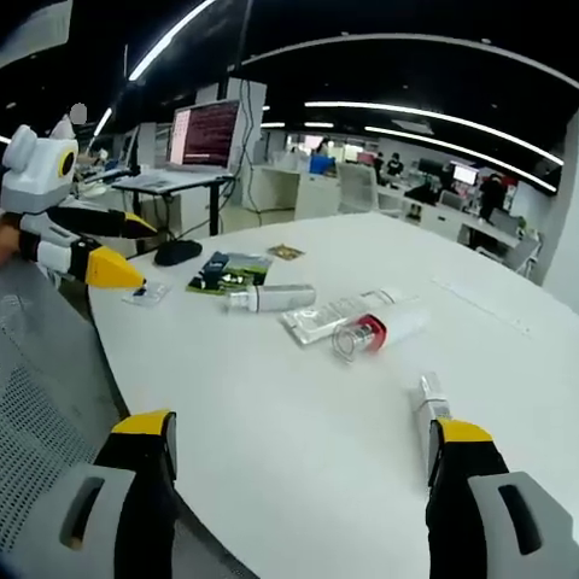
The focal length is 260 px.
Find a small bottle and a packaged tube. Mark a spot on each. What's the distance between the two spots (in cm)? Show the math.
Small bottle: pixel (253, 298), depth ≈ 32.2 cm
Packaged tube: pixel (374, 331), depth ≈ 27.7 cm
Gap across the image ≈ 14.6 cm
Depth gap = 32.2 − 27.7 = 4.5 cm
Straight-line distance = √(gap across the image² + depth gap²) = √(14.6² + 4.5²) = 15.3 cm
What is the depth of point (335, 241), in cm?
63.3
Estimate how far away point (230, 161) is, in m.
0.623
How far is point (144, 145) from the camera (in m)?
3.317
